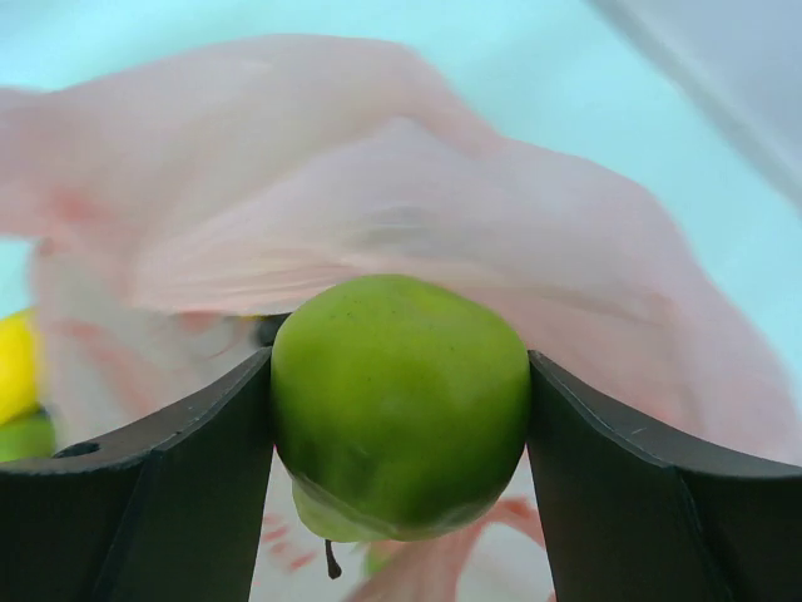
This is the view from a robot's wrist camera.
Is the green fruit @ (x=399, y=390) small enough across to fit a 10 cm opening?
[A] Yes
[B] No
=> A
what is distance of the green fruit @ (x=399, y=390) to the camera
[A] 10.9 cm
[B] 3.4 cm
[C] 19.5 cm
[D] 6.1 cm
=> A
